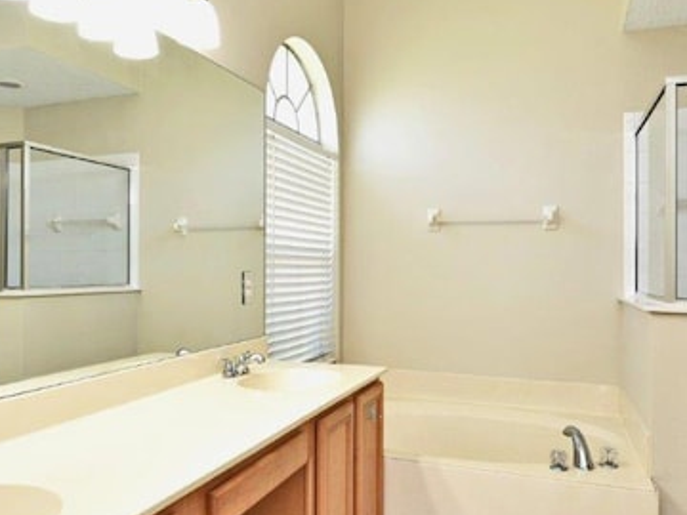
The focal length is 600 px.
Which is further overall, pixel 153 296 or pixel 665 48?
pixel 665 48

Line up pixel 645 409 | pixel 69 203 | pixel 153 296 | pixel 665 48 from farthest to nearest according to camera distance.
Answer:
1. pixel 665 48
2. pixel 645 409
3. pixel 153 296
4. pixel 69 203

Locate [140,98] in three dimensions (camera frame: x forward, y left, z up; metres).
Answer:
(1.77, 0.61, 0.47)

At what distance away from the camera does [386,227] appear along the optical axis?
3.35 metres

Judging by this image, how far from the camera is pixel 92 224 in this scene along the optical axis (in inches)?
63.3

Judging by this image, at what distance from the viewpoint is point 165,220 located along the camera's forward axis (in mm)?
1922

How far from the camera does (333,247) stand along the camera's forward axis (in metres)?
3.38

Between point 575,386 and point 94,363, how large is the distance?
233 centimetres

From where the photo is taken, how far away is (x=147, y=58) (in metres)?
1.80

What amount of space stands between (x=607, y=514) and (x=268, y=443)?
1368 millimetres

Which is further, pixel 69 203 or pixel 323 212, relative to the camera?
pixel 323 212

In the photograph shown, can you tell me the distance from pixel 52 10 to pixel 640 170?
8.38 ft

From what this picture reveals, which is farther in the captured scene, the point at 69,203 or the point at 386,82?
the point at 386,82

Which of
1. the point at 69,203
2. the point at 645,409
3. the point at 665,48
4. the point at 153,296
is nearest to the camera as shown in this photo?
the point at 69,203

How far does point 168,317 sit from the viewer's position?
1924 mm

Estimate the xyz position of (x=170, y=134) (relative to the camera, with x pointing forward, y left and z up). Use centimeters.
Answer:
(193, 56, 40)

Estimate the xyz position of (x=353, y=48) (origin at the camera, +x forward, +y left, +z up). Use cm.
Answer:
(343, -6, 120)

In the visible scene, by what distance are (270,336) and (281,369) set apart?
1.70 feet

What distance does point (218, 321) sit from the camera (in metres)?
2.24

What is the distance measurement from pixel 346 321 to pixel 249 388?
1.43 meters

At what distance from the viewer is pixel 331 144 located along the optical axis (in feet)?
11.0

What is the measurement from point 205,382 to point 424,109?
1.99 m

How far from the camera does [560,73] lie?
9.98 ft
